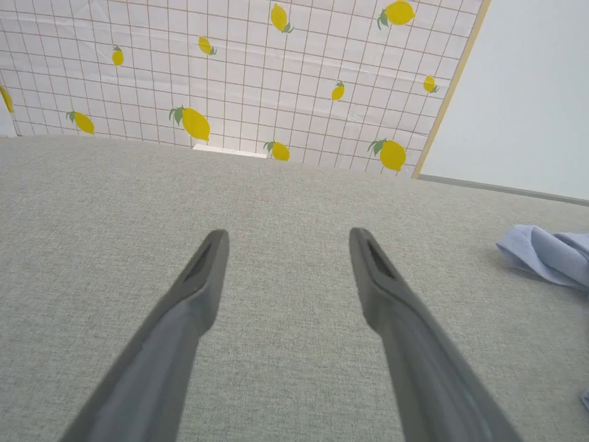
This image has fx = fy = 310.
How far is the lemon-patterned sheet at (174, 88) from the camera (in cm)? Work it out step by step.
True size ≈ 121.2 cm
Edge pixels: (6, 88), (454, 88)
Apparent size = 454 − 6 = 448 px
Distance from the camera = focal length × true size / apparent size = 310 × 121.2 / 448 = 83.9 cm
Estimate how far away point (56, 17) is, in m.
0.729
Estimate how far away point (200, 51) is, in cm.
76.4
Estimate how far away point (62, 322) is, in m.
0.179
